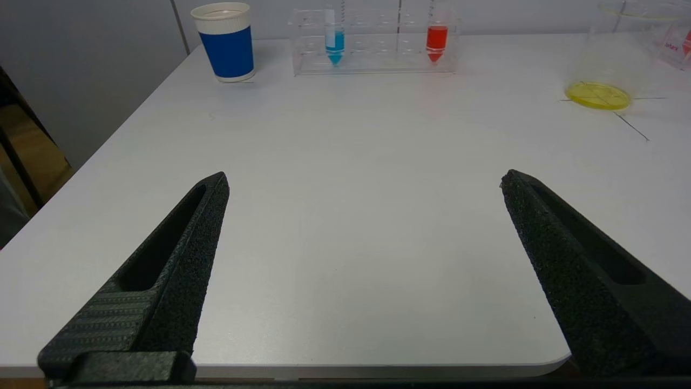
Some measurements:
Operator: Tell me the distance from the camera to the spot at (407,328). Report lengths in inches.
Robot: Around 9 inches
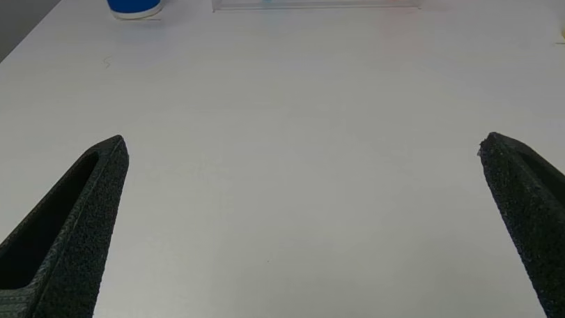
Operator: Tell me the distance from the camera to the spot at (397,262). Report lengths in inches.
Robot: Around 10 inches
